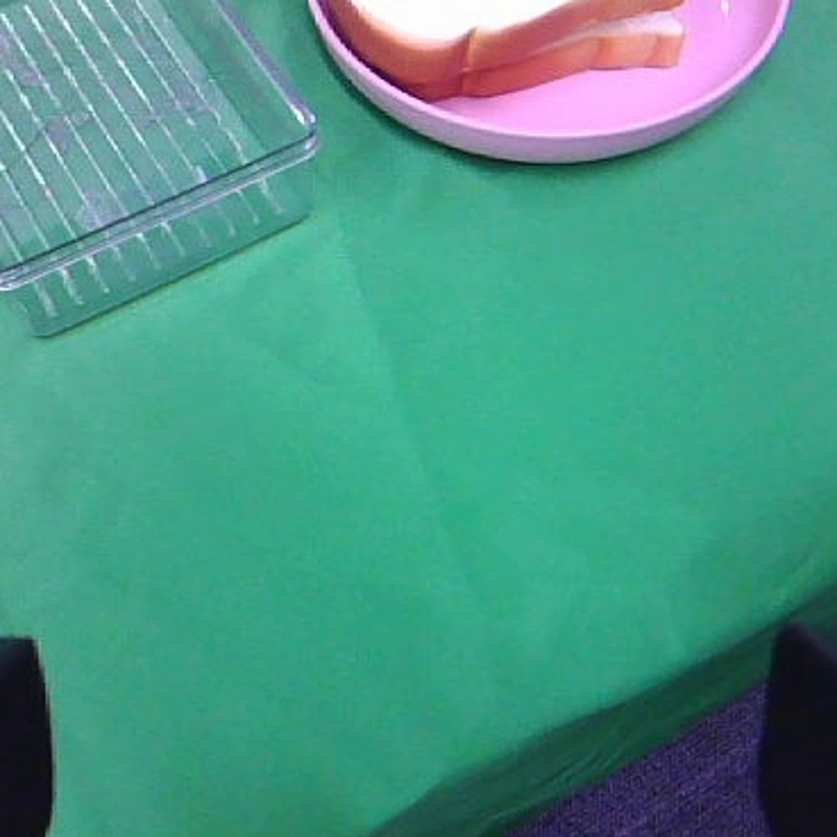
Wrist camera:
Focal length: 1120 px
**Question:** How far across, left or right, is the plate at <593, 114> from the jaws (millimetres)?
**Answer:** 87 millimetres right

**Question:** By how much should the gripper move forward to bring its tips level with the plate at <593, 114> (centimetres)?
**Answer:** 39.2 centimetres

